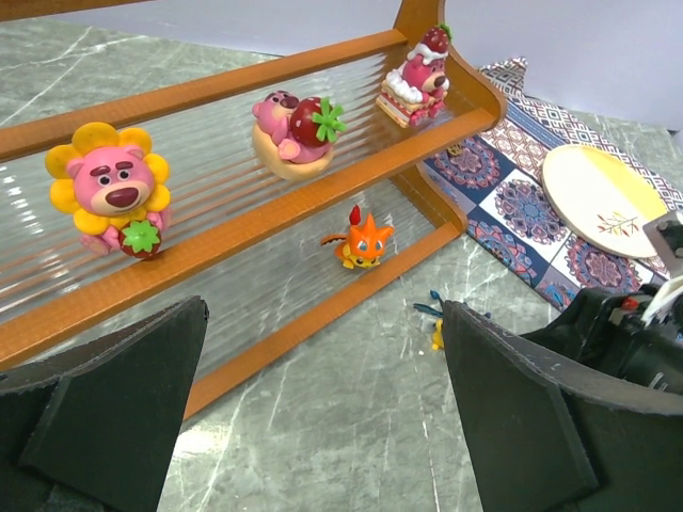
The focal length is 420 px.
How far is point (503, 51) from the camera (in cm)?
68.1
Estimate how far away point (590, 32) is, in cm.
64.8
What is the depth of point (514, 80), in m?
0.717
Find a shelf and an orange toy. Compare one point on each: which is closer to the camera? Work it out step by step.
Shelf: pixel (268, 204), depth: about 27.2 cm
Orange toy: pixel (363, 240), depth: about 37.5 cm
Comparison: 27.2 < 37.5
Closer: shelf
